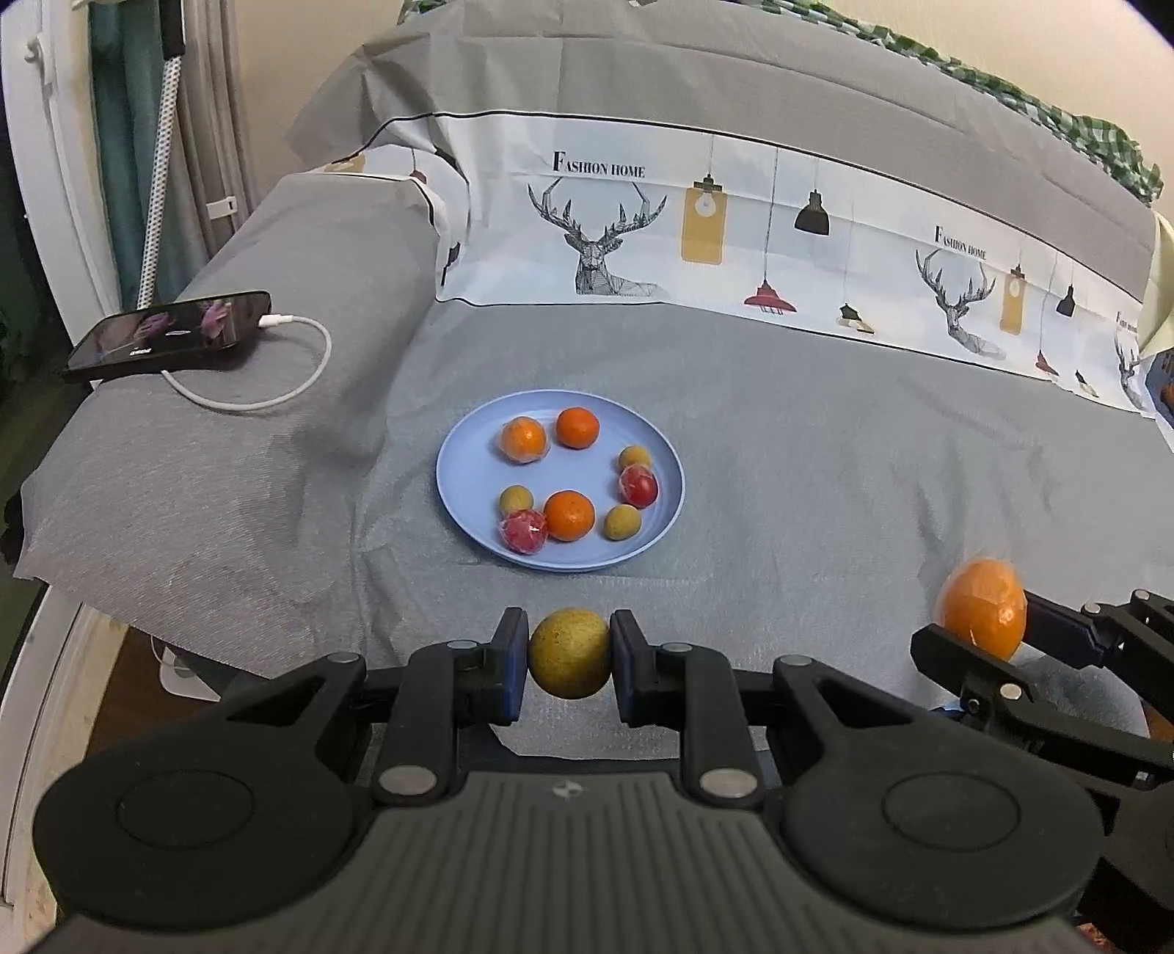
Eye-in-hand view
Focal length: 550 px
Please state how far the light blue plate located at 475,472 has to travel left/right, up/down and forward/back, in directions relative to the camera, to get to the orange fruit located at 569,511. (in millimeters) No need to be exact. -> 77 millimetres to the right, 30 millimetres down and 45 millimetres back
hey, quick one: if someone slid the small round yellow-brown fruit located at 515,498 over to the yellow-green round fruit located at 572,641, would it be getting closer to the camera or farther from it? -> closer
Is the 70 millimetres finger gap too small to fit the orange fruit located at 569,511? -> no
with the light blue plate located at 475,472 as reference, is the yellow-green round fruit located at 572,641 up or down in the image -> down
